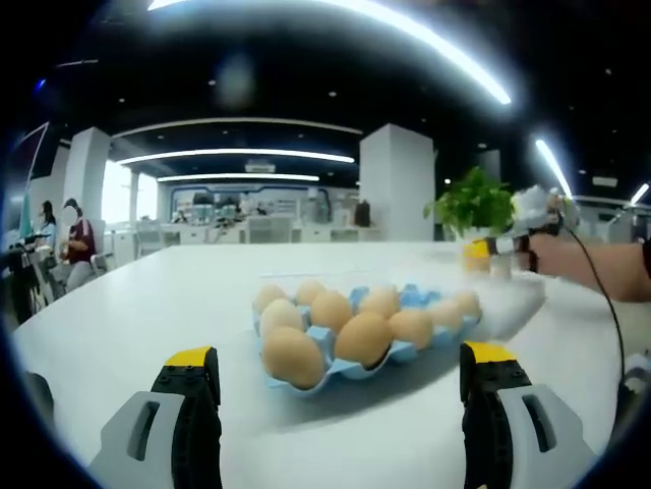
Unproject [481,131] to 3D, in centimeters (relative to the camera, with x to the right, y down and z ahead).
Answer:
(271.1, -214.3, 289.9)

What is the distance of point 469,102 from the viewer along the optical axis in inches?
86.89

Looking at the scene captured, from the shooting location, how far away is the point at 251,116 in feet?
9.898

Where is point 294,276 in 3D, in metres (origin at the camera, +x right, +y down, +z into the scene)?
(-0.092, 0.065, 0.478)

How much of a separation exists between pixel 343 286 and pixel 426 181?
3619 millimetres

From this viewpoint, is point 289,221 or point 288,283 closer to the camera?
point 288,283

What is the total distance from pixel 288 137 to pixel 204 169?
8.964ft

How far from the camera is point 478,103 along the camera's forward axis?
7.055 ft

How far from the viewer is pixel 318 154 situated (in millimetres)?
4722

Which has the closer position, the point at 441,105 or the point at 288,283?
the point at 288,283

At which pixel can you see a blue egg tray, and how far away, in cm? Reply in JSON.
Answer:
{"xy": [412, 297], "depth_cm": 25.6}

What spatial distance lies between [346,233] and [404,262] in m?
2.677

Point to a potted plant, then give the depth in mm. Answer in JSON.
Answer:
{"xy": [475, 204], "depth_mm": 619}

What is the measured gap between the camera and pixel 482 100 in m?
2.040

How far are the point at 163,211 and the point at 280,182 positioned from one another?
3809 millimetres

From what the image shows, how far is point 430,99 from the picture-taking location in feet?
7.917

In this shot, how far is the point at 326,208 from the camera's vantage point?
361.7 centimetres

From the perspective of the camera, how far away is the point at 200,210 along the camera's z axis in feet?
15.920

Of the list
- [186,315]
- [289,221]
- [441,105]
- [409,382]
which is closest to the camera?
[409,382]
